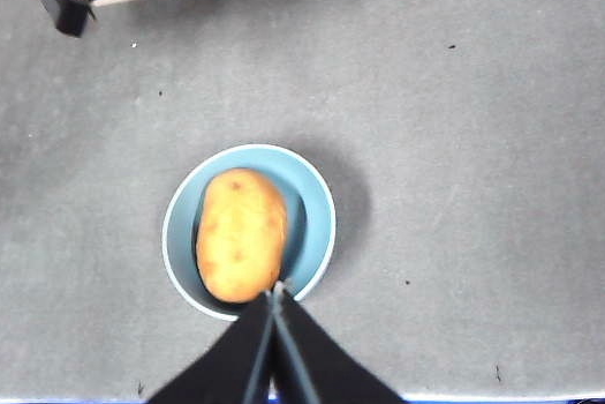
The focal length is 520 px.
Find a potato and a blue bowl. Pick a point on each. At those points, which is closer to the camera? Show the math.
Potato: at (241, 236), depth ≈ 33.1 cm
Blue bowl: at (310, 209), depth ≈ 37.1 cm
Depths: 33.1 < 37.1
Answer: potato
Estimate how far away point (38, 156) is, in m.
0.479
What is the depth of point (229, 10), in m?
0.471
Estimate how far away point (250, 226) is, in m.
0.333
